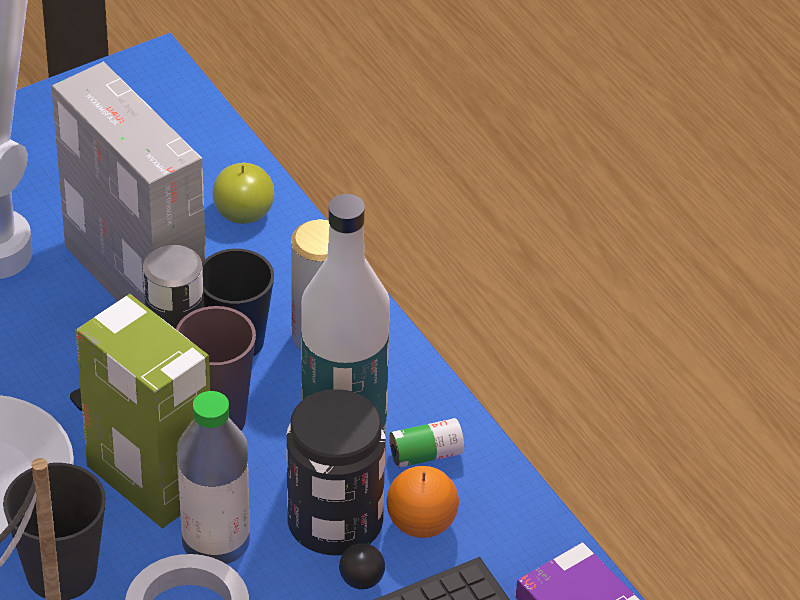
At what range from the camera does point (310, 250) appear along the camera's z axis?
2.676 metres

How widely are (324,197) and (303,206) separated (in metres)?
1.254

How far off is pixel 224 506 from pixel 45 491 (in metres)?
0.266

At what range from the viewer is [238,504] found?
254.8 centimetres

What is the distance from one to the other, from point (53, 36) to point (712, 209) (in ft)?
3.117

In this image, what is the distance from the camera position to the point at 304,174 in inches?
165.02

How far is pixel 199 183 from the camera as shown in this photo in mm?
2669

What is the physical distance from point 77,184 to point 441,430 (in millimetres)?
417

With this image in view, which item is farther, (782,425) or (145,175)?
(782,425)

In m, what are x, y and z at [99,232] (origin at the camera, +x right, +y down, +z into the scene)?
(-0.280, -0.063, 2.772)

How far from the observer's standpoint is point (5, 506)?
2.509m

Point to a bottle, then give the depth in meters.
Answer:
(213, 482), 2.513 meters

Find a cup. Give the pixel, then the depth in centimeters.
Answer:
(240, 286), 276.5 centimeters

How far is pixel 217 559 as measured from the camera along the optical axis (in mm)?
2587

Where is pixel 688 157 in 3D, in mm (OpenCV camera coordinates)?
(411, -203, 4232)

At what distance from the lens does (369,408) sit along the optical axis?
254.5 centimetres

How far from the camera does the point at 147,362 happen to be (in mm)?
2514

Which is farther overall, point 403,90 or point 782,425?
point 403,90

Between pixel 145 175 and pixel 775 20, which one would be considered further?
pixel 775 20
